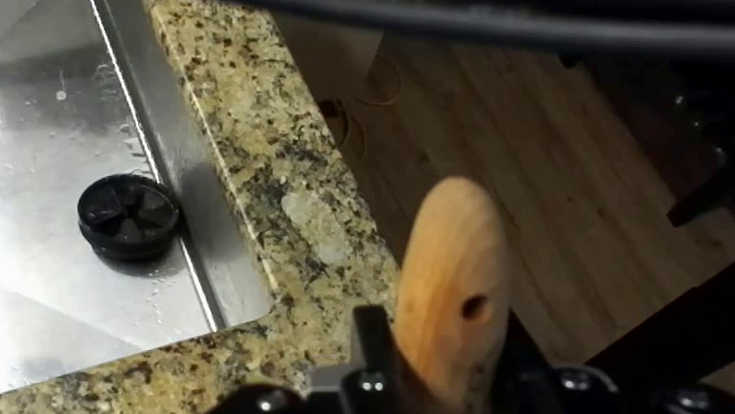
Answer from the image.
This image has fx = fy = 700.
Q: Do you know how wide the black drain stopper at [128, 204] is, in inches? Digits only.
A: 3.3
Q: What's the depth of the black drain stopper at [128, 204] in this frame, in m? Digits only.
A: 0.605
